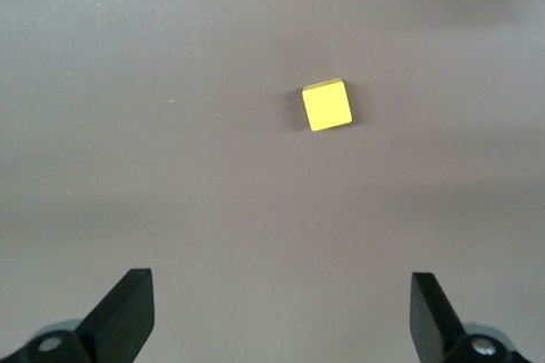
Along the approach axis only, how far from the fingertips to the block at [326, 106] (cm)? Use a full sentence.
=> Only counting the approach direction, the block at [326, 106] is forward of the fingertip plane by 35.6cm.
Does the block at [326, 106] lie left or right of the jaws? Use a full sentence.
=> To center on the block at [326, 106], the arm must translate right.
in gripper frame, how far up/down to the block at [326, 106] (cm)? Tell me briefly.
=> Go 3.9cm up.
